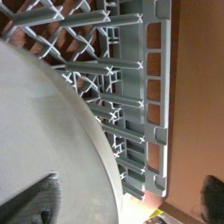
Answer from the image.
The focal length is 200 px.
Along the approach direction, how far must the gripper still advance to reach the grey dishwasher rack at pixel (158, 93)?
9.1 in
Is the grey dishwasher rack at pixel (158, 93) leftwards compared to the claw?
no
